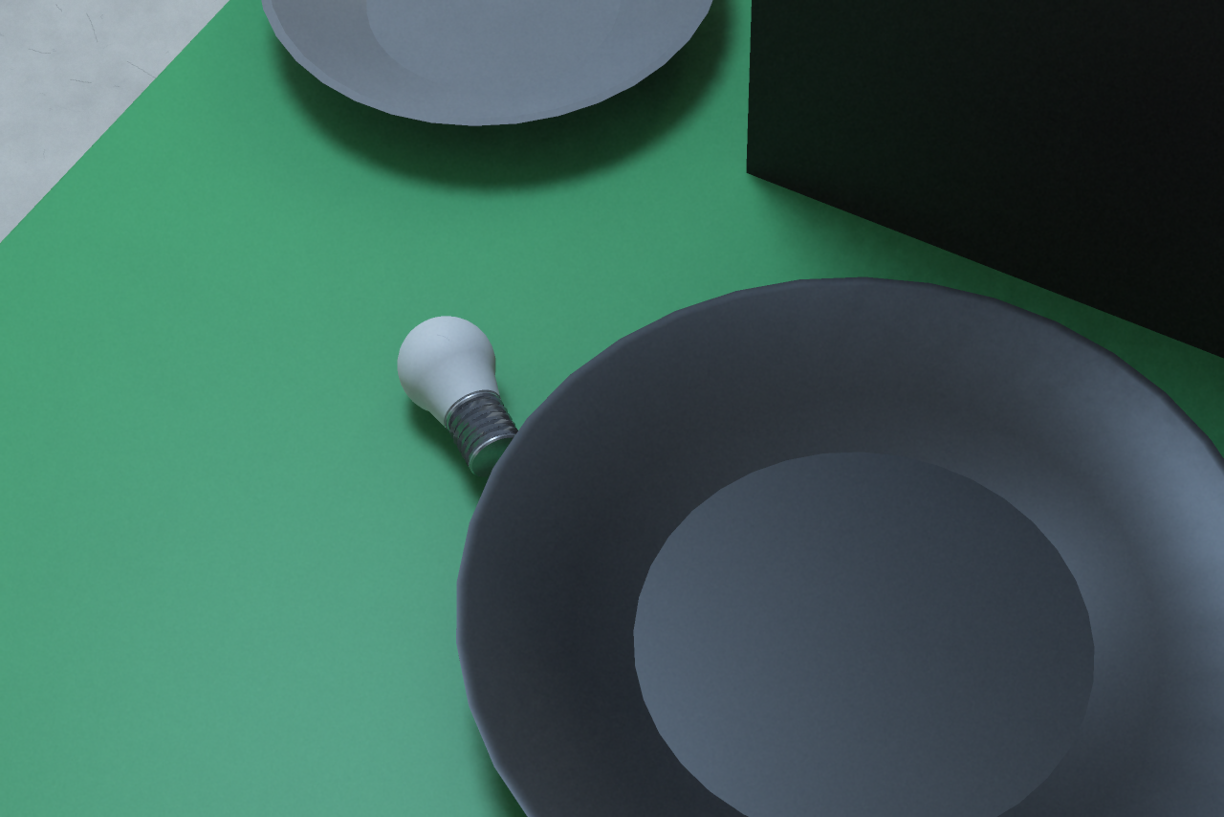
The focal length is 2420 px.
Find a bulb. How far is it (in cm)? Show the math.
Location: (458, 387)
Endpoints: (434, 416), (495, 365)
Size in the image = sqrt((495 - 434)^2 + (416 - 365)^2) = 80 px
Actual size ≈ 2.2 cm
Depth = focal length * actual size / size in the image = 2420 * 2.2 / 80 = 66.5 cm
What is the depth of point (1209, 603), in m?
0.612
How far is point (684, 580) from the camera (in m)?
0.635
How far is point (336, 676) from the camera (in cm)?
62.5
